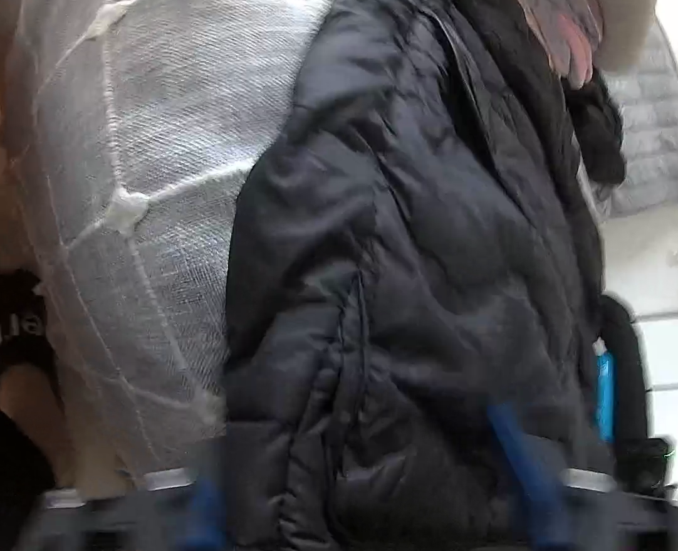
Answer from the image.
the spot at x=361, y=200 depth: 3.9 inches
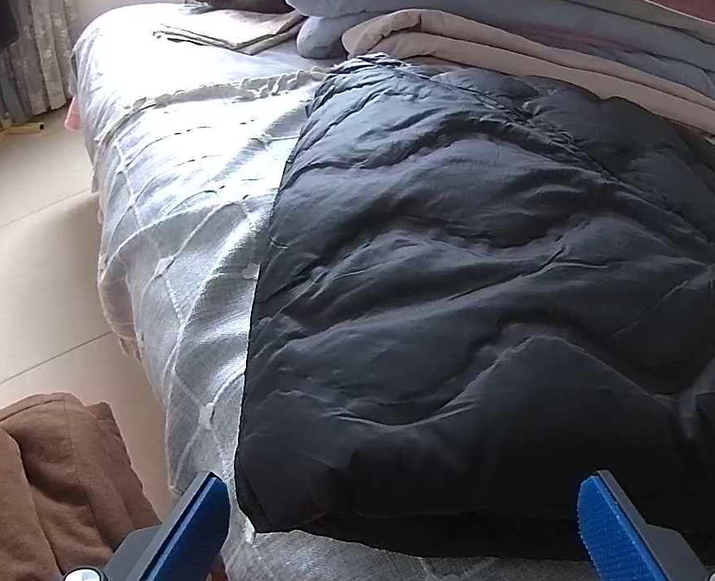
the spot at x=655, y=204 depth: 8.7 inches
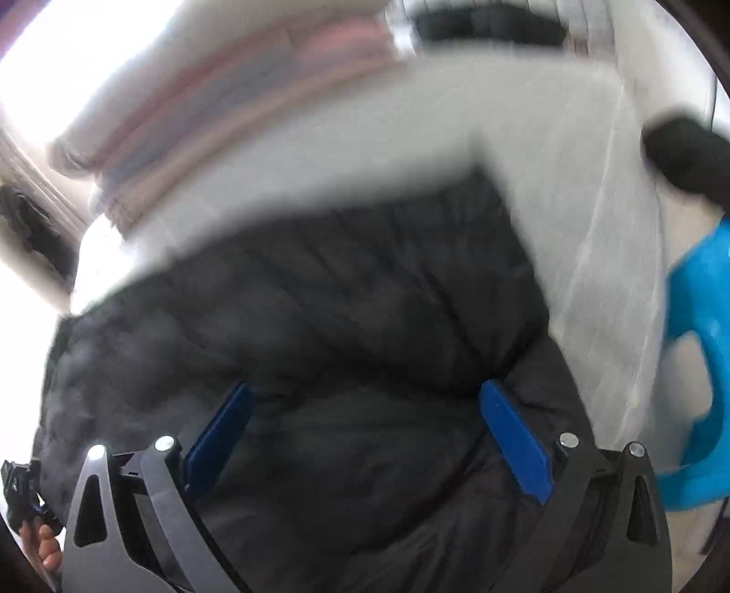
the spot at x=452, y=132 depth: 10.9 inches
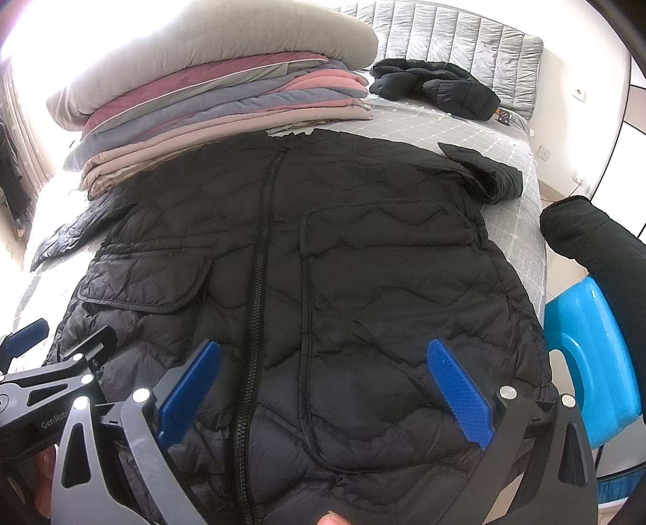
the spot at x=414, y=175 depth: 14.1 inches
